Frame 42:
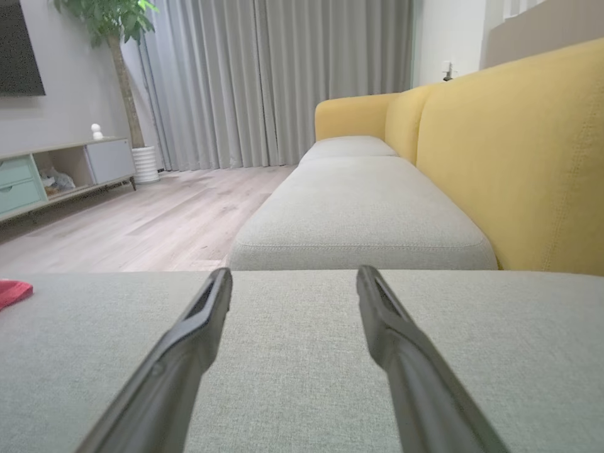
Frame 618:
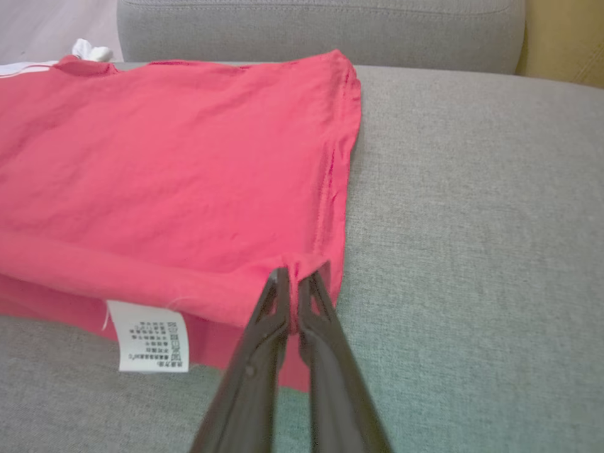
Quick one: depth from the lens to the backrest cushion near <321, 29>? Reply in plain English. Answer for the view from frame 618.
Along the camera's viewing axis, the backrest cushion near <321, 29> is 390 mm out.
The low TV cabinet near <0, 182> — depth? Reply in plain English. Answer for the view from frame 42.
The distance from the camera to the low TV cabinet near <0, 182> is 1741 mm.
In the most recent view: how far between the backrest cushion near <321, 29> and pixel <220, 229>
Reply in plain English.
Pixel <220, 229> lies at a distance from the backrest cushion near <321, 29> of about 327 mm.
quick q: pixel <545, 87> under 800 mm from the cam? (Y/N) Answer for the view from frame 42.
Y
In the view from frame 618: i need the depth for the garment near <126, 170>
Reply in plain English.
Looking through the camera, the garment near <126, 170> is about 204 mm away.
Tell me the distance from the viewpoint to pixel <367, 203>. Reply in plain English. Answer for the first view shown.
In camera coordinates, pixel <367, 203> has a depth of 759 mm.
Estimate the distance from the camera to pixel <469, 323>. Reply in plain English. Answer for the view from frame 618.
The picture puts pixel <469, 323> at a depth of 155 mm.
